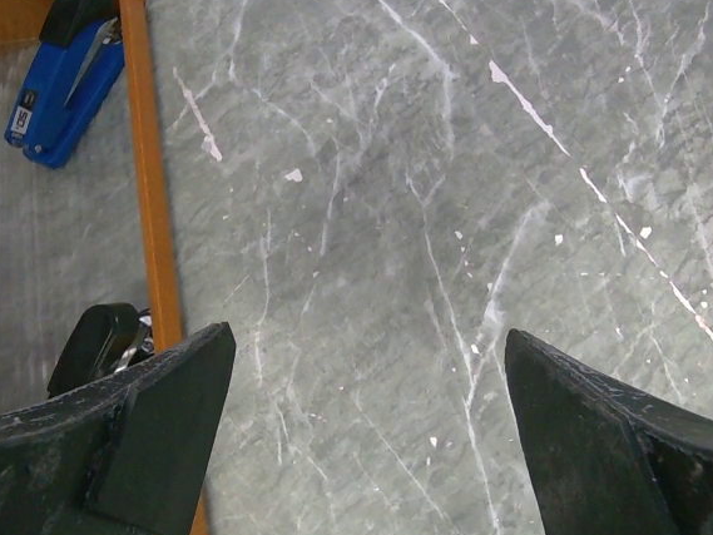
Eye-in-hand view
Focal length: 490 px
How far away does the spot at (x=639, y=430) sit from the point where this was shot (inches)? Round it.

About 3 inches

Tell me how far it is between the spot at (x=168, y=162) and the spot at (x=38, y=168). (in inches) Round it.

About 5 inches

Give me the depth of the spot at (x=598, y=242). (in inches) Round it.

About 13 inches

